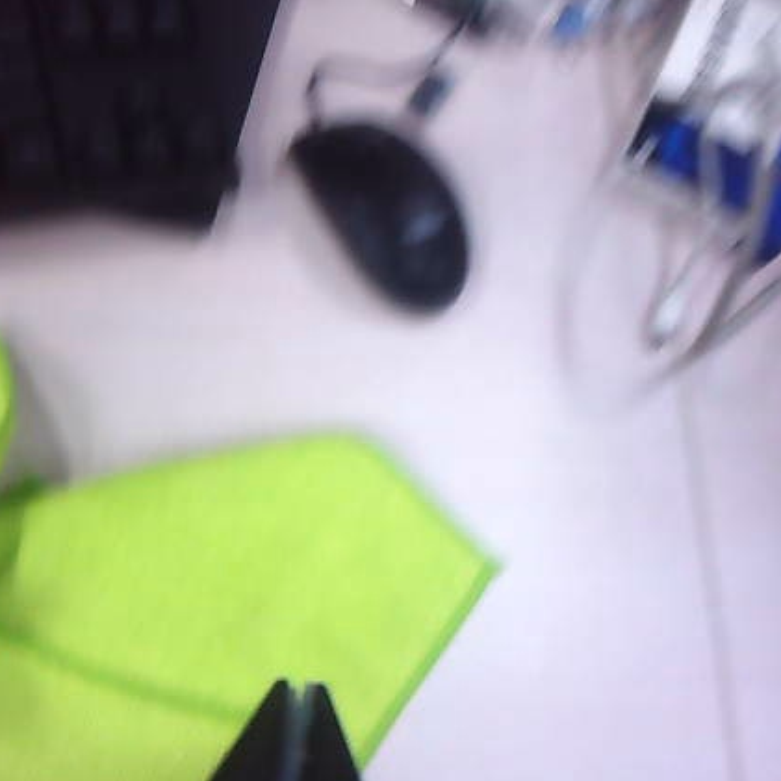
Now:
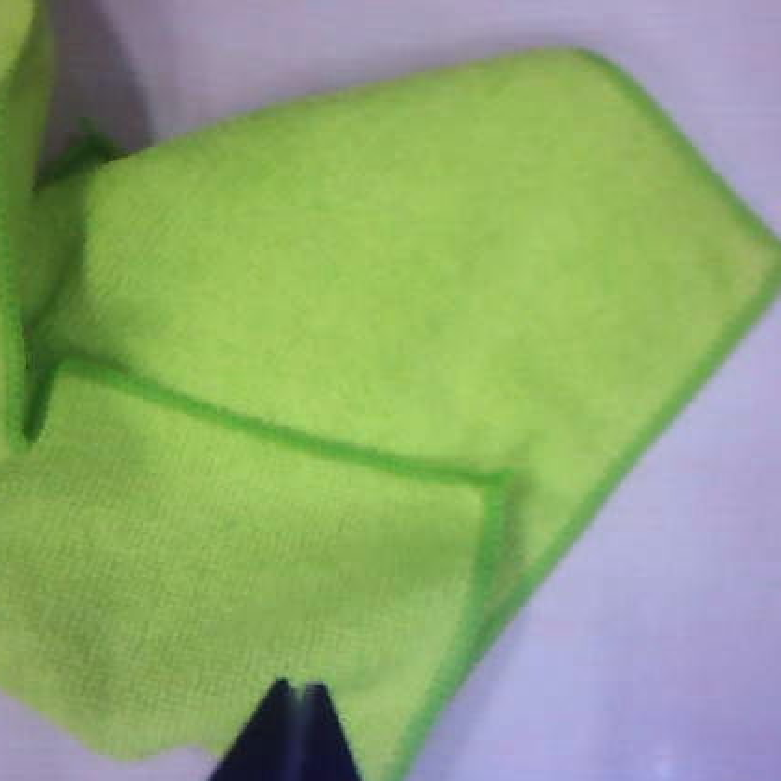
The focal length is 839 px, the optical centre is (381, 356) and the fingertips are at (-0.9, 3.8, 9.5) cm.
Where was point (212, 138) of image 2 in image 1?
[114, 481]
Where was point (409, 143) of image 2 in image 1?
[243, 488]
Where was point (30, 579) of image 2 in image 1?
out of view
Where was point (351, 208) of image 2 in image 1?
[203, 530]
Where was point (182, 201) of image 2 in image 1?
[89, 523]
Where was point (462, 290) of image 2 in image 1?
[277, 584]
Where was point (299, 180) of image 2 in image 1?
[169, 510]
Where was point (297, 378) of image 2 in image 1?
[158, 645]
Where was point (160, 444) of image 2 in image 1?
[52, 692]
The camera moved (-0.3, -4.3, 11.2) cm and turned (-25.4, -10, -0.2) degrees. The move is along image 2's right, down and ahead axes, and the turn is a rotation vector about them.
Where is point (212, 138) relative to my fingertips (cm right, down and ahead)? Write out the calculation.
In image 1: (114, 481)
Lens distortion: small
Corrected for the turn = (114, 481) rotated by (25.4, 10, 0.2) degrees = (265, 102)
Parallax in x = 265 - 212 = 53 px
Pixels from centre = 265 - 381 = -116 px
Depth = (focal length * move right - pixels from centre * move ahead) / parallax = (839 * (-0.3) - (-116) * 11.2) / 53 = (-251.7 - (-1299.2)) / 53 = 1047.5 / 53 = 19.8 cm
Right of the camera = (x - centre x) * depth / focal length = (212 - 381) * 19.8 / 839 = -4.0 cm
Down from the camera = (y - centre y) * depth / focal length = (138 - 356) * 19.8 / 839 = -5.1 cm
From the fingertips = (right, down, depth) - fingertips = (-4.0, -5.1, 19.8) - (-0.9, 3.8, 9.5) = (-3.1, -8.9, 10.3) cm
Would closing now pinch that exact spot? no
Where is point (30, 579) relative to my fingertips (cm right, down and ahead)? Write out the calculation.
In image 1: out of view, so can't triangulate
Estimated depth ~ 19.1 cm
Right of the camera = (x - centre x) * depth / focal length = (30 - 381) * 19.1 / 839 = -8.0 cm
Down from the camera = (y - centre y) * depth / focal length = (579 - 356) * 19.1 / 839 = 5.1 cm
From the fingertips = (right, down, depth) - fingertips = (-8.0, 5.1, 19.1) - (-0.9, 3.8, 9.5) = (-7.1, 1.3, 9.6) cm
Would closing now pinch that exact spot? no
